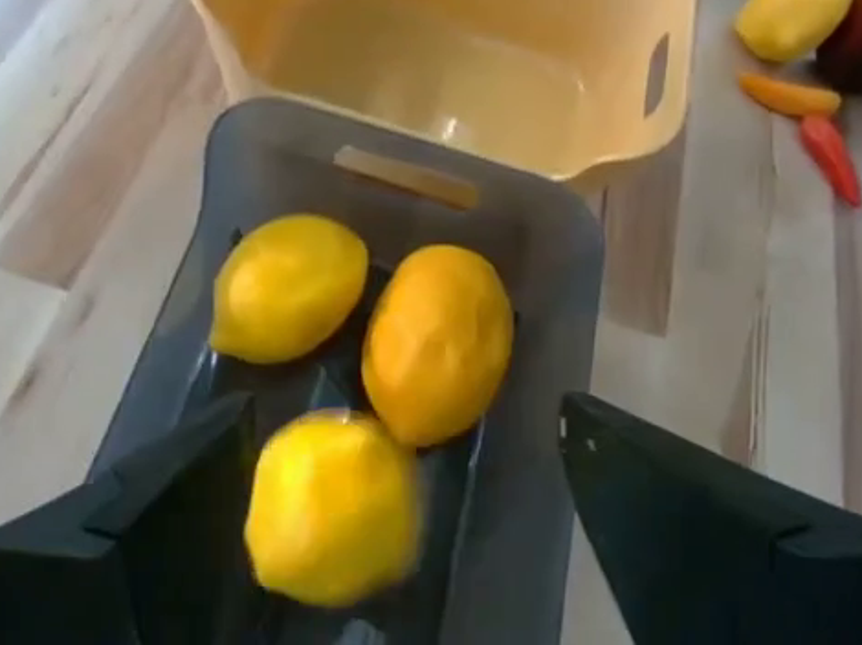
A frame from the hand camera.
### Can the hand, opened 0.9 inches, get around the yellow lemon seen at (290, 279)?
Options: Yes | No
No

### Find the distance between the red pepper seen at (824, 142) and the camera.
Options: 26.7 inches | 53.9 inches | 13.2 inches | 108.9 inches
13.2 inches

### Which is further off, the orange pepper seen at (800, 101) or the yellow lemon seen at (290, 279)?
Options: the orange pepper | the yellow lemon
the orange pepper

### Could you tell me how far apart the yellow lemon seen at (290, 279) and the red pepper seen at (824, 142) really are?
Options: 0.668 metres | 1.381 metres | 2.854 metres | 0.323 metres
0.323 metres

